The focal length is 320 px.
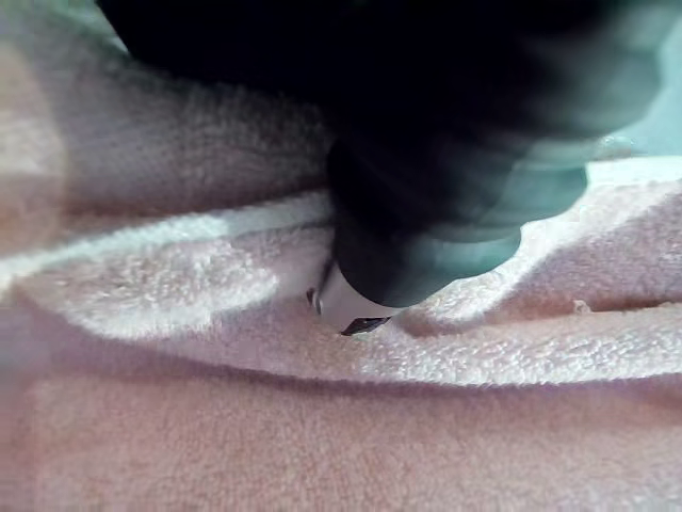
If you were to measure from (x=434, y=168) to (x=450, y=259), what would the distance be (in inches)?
0.90

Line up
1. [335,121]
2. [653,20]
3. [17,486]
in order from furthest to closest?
1. [17,486]
2. [335,121]
3. [653,20]

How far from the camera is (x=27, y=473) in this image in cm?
10.1

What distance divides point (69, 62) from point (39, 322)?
0.09m

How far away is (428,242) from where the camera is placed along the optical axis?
70 mm

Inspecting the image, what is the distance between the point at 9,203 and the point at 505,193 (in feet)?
0.49

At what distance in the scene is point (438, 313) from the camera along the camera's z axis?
0.340 feet

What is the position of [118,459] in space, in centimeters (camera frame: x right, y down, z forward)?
(-7.8, 6.5, 10.8)

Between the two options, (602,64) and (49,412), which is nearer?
(602,64)

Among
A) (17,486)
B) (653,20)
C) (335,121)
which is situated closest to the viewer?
(653,20)

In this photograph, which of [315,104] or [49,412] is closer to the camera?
[315,104]

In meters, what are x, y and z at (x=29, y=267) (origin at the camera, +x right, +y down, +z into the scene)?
(-0.108, 0.000, 0.107)

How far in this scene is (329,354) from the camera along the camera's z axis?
0.11m

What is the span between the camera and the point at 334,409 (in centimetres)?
11.1

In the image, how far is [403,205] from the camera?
0.07m

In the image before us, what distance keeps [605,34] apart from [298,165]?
71mm

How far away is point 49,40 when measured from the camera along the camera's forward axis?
10.4 cm

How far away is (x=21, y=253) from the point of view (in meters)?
0.11

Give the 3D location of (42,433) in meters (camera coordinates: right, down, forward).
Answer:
(-0.105, 0.057, 0.108)

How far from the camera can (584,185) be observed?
2.44 inches

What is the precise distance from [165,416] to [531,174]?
0.13 m

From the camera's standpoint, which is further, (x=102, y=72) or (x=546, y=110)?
(x=102, y=72)

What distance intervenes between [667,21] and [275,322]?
104 mm
